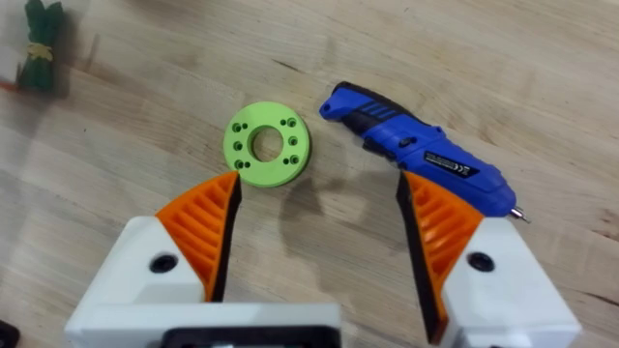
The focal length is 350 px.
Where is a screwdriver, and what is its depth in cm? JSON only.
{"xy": [421, 156], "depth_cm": 32.4}
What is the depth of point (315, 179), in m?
0.370
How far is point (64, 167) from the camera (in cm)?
39.3
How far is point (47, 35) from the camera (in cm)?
38.7
